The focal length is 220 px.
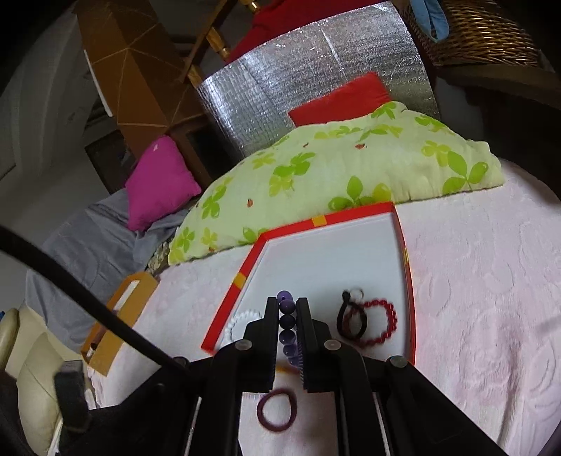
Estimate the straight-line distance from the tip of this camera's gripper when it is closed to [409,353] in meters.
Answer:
0.146

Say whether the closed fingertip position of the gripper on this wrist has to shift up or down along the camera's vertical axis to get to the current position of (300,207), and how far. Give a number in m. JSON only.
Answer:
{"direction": "up", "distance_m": 0.113}

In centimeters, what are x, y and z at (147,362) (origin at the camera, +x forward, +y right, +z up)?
(33.2, -28.3, -23.8)

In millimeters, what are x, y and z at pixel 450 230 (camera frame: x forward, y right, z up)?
(256, 253, 24)

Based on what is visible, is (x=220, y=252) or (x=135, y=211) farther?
(x=135, y=211)

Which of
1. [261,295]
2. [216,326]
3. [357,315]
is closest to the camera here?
[357,315]

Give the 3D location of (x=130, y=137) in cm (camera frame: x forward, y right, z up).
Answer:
(86.3, -86.6, 61.7)

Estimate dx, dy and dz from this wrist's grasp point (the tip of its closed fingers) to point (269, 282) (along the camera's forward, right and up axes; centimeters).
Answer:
(22.7, -2.5, -2.3)

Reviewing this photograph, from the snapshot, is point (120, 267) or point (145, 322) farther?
point (120, 267)

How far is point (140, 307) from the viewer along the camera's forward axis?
1.744 feet

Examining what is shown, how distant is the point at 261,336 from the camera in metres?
0.092

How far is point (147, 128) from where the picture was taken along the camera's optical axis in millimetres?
810

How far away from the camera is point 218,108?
881 millimetres

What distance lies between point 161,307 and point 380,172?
1.897ft

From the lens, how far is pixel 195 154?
906mm

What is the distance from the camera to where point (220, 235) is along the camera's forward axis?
51.0 cm

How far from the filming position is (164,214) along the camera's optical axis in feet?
2.666

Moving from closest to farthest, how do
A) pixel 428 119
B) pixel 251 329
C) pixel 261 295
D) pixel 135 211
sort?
pixel 251 329, pixel 261 295, pixel 428 119, pixel 135 211

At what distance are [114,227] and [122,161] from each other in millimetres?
4208

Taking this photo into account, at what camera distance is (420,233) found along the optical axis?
0.932 feet

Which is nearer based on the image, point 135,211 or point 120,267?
point 120,267

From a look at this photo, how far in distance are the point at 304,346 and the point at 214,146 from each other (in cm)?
113.8

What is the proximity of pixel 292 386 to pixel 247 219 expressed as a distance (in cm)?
35.4

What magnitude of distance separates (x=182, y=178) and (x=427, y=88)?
106.8cm

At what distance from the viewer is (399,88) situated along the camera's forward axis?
58.3 centimetres

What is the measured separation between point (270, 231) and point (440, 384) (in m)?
0.392

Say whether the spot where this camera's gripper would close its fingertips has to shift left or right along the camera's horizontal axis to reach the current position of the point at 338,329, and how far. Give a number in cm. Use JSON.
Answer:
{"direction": "right", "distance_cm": 6.1}
